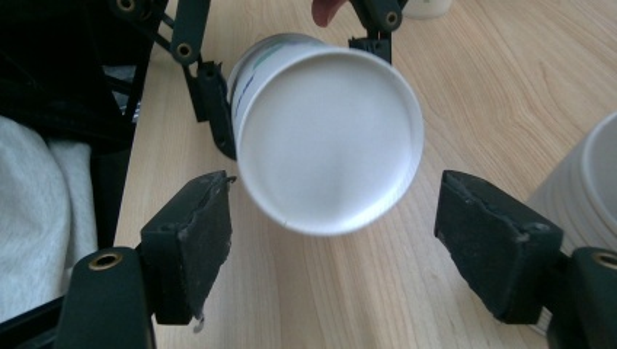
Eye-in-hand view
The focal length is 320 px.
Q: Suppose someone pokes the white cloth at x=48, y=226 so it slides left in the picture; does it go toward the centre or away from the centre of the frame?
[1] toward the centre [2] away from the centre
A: [2] away from the centre
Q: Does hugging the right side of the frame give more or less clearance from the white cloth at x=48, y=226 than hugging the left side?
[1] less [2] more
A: [2] more
